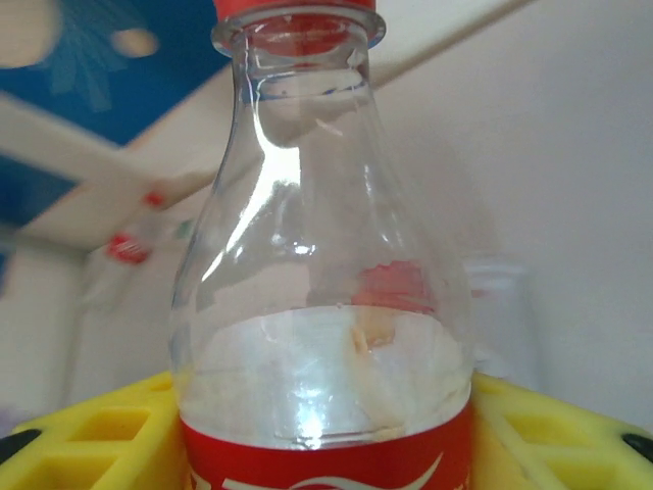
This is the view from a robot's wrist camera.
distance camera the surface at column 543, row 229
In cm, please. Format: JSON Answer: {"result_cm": 33.7}
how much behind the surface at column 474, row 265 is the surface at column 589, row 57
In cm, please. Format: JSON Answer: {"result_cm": 5.2}
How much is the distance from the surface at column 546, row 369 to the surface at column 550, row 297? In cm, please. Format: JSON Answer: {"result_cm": 5.6}
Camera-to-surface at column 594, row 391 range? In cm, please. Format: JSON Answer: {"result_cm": 28.6}
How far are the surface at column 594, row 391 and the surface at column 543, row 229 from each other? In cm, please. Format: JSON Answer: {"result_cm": 13.0}
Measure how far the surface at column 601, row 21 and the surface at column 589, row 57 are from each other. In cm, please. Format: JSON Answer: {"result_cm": 3.5}
